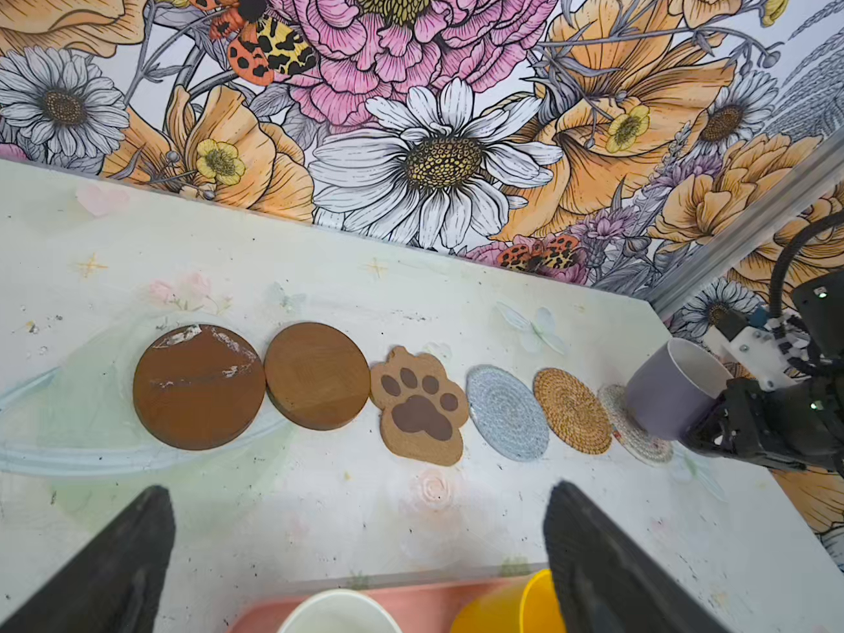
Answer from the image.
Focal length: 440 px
Check which is nearer my gripper tips — the paw at [423, 403] or the scratched brown disc at [198, 384]. Format: JSON
Answer: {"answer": "scratched brown disc"}
